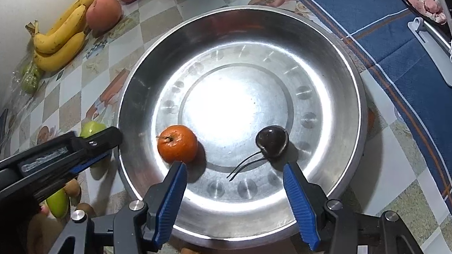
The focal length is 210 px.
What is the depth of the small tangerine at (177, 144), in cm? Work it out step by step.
Actual size: about 3.6 cm
Opposite edges: (156, 144), (198, 144)
Apparent size = 198 - 156 = 42 px
Depth = focal length * actual size / apparent size = 210 * 3.6 / 42 = 18.0 cm
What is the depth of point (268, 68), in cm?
20.9
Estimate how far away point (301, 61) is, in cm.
20.0
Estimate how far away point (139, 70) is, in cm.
20.8
